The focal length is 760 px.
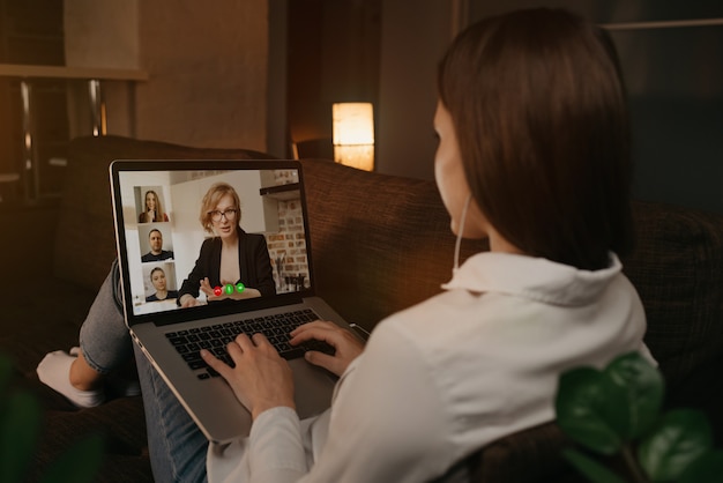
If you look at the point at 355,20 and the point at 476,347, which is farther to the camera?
the point at 355,20

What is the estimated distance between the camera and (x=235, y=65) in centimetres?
302

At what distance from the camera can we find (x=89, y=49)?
2902mm

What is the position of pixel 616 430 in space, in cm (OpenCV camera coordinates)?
(11, 8, 33)

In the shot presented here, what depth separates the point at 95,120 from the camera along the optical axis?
2.70 m

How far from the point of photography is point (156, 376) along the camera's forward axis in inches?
45.3

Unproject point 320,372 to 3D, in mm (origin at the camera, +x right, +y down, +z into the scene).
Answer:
(-62, 199, 1149)

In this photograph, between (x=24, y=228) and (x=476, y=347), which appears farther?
(x=24, y=228)

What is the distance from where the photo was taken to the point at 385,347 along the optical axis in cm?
67

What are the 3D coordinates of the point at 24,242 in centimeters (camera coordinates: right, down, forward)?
(-104, 0, 234)

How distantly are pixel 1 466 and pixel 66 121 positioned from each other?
2605 mm

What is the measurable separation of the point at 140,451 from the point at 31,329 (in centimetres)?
66

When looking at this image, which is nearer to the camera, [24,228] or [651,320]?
[651,320]

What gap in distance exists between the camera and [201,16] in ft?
9.49

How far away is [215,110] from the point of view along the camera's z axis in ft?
9.80

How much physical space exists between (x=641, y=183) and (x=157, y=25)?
2.16 m

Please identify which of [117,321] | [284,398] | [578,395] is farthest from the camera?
[117,321]

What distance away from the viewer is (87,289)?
7.11 feet

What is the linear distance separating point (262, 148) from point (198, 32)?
0.53 metres

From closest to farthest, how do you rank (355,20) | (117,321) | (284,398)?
(284,398) → (117,321) → (355,20)

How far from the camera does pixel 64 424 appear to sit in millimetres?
1336

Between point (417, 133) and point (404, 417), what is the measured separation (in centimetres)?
370

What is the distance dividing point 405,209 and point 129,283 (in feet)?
1.63
